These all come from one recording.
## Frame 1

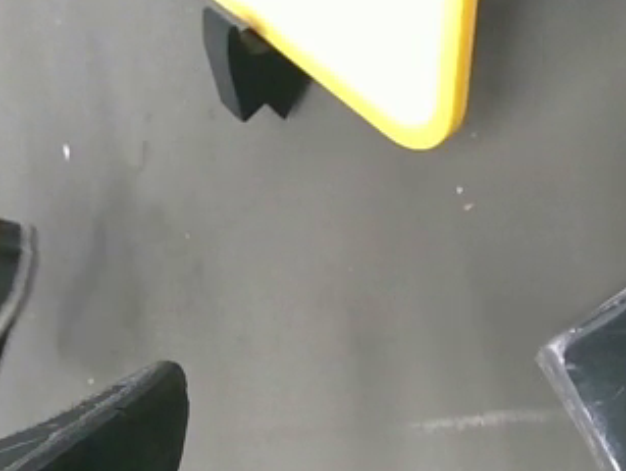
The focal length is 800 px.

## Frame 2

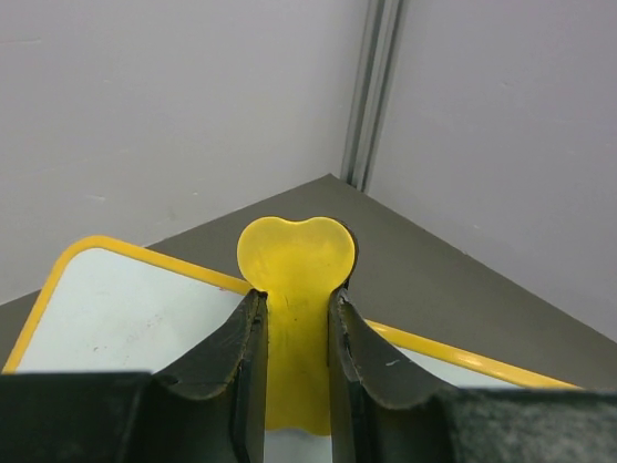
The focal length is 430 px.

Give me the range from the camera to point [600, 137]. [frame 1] I'd say 185 millimeters.
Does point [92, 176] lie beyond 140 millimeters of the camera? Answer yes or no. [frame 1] yes
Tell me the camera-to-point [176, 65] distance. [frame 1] Around 289 millimeters.
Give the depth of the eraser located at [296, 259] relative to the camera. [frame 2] Looks like 131 millimeters.
